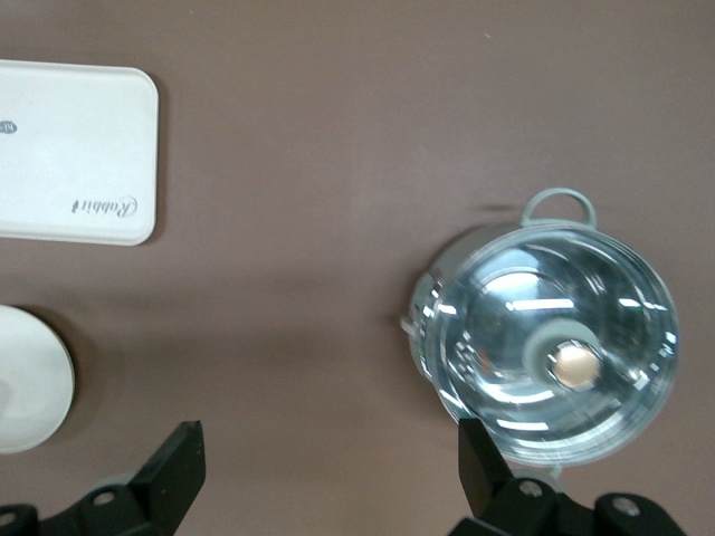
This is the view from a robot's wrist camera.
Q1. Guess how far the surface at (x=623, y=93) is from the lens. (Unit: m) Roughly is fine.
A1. approx. 0.52 m

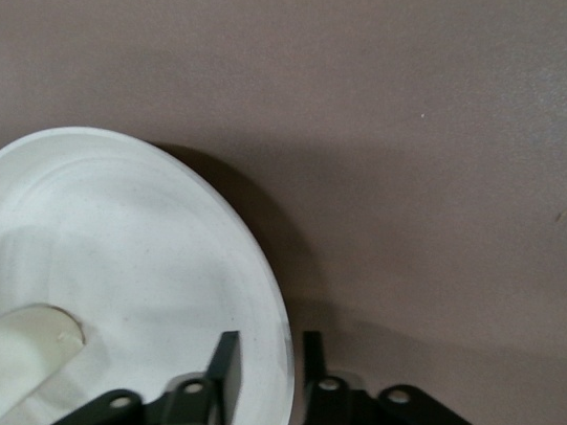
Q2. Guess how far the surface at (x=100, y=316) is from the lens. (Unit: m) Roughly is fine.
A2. approx. 0.21 m

